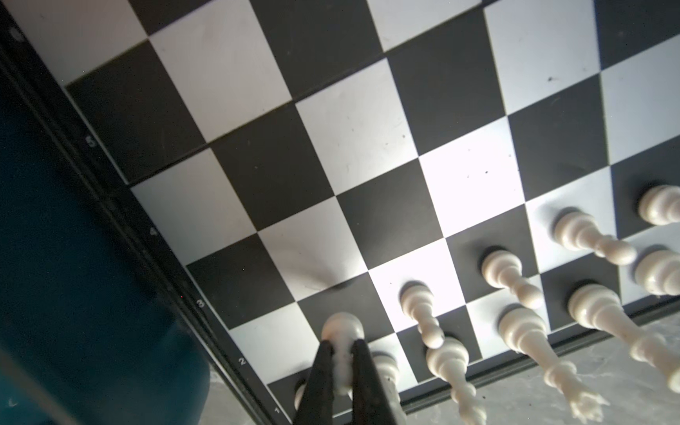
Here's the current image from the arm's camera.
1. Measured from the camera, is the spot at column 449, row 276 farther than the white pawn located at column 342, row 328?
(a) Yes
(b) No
(a)
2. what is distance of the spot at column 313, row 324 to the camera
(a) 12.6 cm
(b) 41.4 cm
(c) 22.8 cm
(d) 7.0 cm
(a)
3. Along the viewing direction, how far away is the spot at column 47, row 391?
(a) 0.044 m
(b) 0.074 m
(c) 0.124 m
(b)
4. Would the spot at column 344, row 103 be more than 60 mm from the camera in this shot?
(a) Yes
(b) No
(a)
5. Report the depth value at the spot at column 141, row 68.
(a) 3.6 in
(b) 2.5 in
(a)
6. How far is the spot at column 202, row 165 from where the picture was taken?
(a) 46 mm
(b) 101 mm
(b)
